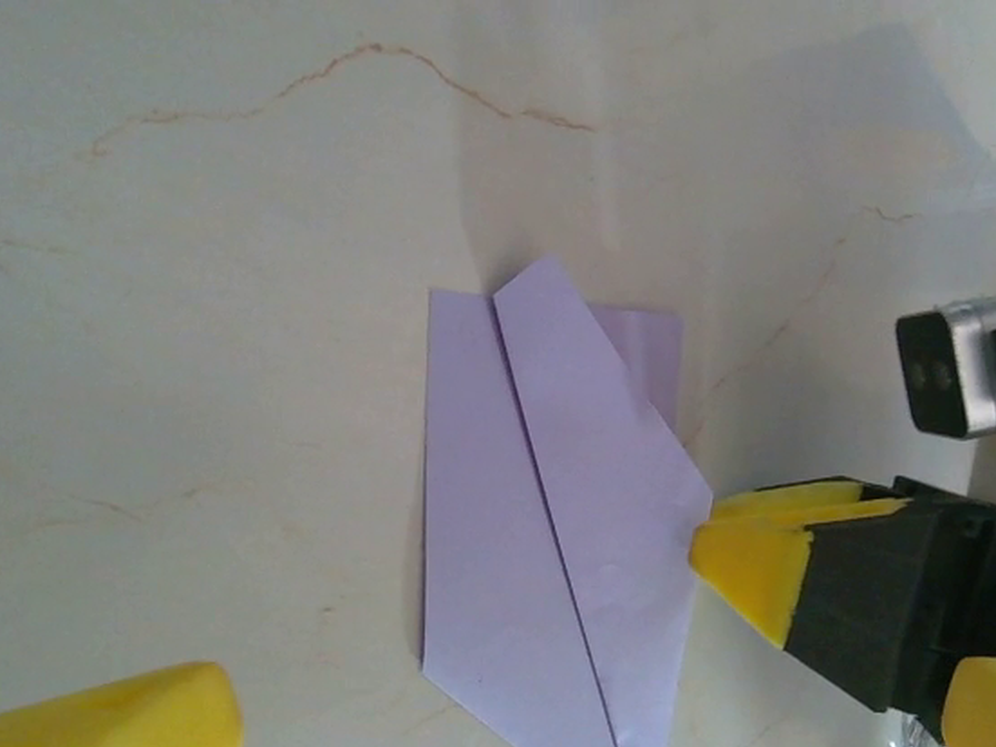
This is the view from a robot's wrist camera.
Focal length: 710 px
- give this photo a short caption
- folded purple paper beside robot grippers
- 6 inches forward along the gripper axis — would that still leave it short of the point located at <541, 597>? (Y/N)
- N
- Is the point located at <541, 597> on the left or right of the gripper as seen in the photo?
- left
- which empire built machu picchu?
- the inca empire built it in the 15th century.
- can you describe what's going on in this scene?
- a piece of light purple paper with folded flaps lies on a pale surface with thin brownish veins. a black gripper with yellow tips reaches in from the right and touches the paper's edge. more yellow tips show at the bottom corners, and part of a silver and black device is at the right edge.
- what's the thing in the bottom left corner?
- it's a yellow fingertip, most likely part of the gripper holding the camera.
